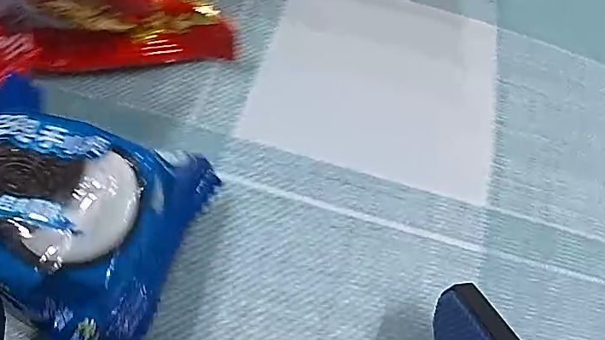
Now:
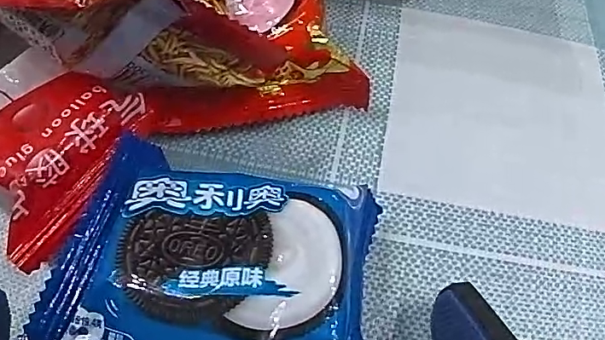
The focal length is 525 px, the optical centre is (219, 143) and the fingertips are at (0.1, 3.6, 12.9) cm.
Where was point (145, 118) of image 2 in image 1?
[32, 55]
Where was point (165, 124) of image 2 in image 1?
[52, 64]
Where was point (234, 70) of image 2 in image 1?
[104, 15]
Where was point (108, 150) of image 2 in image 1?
out of view
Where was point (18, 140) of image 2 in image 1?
out of view
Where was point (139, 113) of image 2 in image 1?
[25, 51]
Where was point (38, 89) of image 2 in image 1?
out of view
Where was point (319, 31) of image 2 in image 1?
out of view
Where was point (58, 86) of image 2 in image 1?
out of view
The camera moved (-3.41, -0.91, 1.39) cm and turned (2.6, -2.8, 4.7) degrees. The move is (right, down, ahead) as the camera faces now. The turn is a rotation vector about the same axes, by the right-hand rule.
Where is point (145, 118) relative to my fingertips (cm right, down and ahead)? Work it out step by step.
Same point in image 1: (32, 55)
Lens distortion: too large to triangulate
Estimated depth ≈ 15.1 cm
Right of the camera = (x − centre x) × depth ÷ focal length = (145 − 219) × 15.1 ÷ 525 = -2.1 cm
Down from the camera = (y − centre y) × depth ÷ focal length = (118 − 143) × 15.1 ÷ 525 = -0.7 cm
From the fingertips = (right, down, depth) − fingertips = (-2.1, -0.7, 15.1) − (0.1, 3.6, 12.9) = (-2.2, -4.3, 2.2) cm
Would the fingertips close on that exact spot? no
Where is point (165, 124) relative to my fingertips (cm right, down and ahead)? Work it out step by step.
Same point in image 1: (52, 64)
Lens distortion: too large to triangulate
Estimated depth ≈ 15.8 cm
Right of the camera = (x − centre x) × depth ÷ focal length = (165 − 219) × 15.8 ÷ 525 = -1.6 cm
Down from the camera = (y − centre y) × depth ÷ focal length = (124 − 143) × 15.8 ÷ 525 = -0.6 cm
From the fingertips = (right, down, depth) − fingertips = (-1.6, -0.6, 15.8) − (0.1, 3.6, 12.9) = (-1.7, -4.2, 2.9) cm
Would the fingertips close on that exact spot? no
